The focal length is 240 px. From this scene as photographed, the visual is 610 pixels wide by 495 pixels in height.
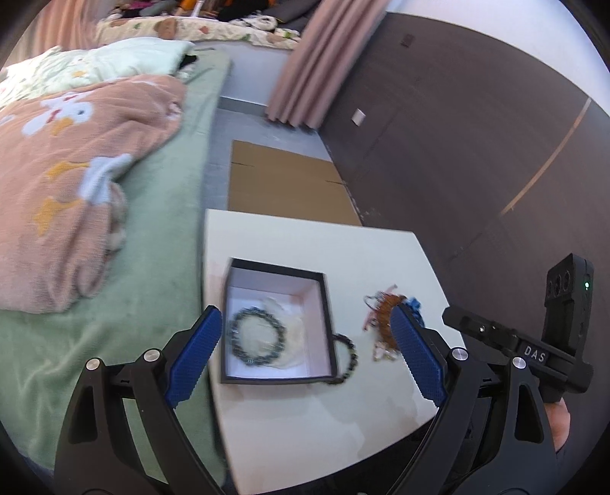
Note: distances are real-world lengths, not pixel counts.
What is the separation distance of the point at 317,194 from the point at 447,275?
779 mm

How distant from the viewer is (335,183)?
4.546 feet

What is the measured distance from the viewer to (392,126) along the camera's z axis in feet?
3.427

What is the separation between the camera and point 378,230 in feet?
1.516

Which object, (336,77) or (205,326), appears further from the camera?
(336,77)

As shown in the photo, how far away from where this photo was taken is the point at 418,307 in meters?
0.334

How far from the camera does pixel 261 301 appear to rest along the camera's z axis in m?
0.268

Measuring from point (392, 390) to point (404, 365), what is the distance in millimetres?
47

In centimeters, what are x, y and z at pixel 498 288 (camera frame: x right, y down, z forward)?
(63.0, 14.3, 56.1)

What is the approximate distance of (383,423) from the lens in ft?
0.731

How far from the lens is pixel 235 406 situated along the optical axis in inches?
7.26

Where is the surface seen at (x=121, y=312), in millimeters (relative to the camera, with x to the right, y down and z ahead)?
(-197, 73, 187)

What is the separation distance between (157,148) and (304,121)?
1.520m

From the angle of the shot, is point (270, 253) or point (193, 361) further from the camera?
point (270, 253)

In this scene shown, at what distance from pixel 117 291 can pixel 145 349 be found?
7.4cm

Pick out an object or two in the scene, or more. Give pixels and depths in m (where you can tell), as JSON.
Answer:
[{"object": "bed", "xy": [160, 236], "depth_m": 0.263}, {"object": "white table", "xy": [305, 426], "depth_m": 0.196}, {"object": "pink blanket", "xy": [76, 179]}, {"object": "dark wall", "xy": [476, 152], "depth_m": 0.647}, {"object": "black box", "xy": [327, 324], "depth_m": 0.231}, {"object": "dark bead bracelet", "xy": [257, 334]}]

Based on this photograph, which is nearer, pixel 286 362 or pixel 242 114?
pixel 286 362

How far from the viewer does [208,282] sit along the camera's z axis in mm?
256
